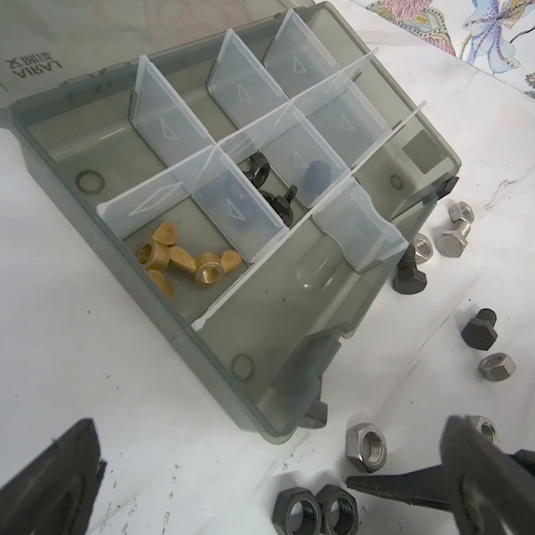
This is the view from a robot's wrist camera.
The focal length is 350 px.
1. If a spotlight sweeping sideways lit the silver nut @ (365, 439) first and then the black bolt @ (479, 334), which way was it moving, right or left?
right
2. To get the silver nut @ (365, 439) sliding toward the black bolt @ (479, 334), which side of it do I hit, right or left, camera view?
left
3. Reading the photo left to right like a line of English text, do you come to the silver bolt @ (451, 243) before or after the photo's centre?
after
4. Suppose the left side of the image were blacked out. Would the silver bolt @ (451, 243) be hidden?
no
